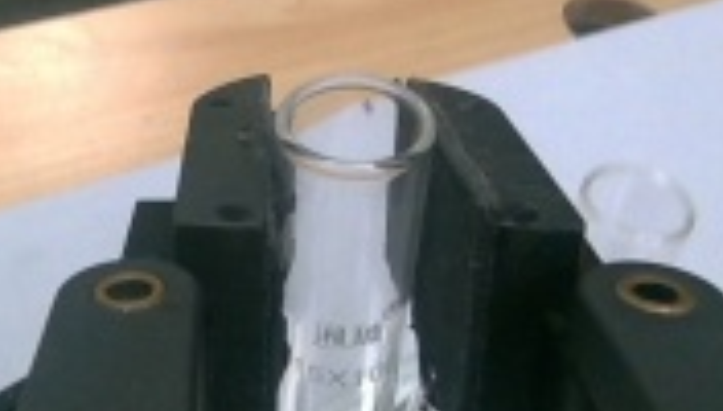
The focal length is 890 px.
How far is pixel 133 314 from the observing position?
0.07 meters

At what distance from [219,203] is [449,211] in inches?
0.91

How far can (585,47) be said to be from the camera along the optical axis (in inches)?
13.62

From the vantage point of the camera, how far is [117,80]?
1.029 feet

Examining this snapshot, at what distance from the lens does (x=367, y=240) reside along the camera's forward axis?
93 mm

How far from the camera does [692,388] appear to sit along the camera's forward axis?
67 mm

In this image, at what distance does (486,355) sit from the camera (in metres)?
0.09

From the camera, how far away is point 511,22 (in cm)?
38.4

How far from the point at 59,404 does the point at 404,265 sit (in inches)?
1.76

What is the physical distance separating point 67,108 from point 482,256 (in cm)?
24.7

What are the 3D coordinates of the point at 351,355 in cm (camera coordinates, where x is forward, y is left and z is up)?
(9.8, 0.1, -1.6)

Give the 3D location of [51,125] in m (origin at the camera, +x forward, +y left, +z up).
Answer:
(0.292, 0.106, 0.027)

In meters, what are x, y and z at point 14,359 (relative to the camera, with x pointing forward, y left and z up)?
(0.212, 0.085, -0.038)

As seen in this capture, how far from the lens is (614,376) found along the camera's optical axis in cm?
7.0

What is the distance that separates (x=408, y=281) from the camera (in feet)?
0.32

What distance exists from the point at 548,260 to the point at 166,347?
35 mm
